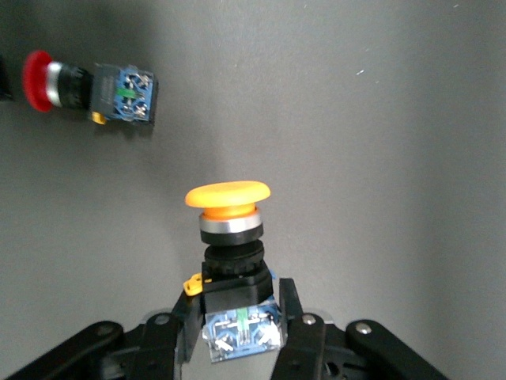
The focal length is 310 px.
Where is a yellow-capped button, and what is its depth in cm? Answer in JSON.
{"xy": [224, 201], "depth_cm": 13.0}
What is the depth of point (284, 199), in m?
0.259
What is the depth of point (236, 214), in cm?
13.5
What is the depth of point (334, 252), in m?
0.271
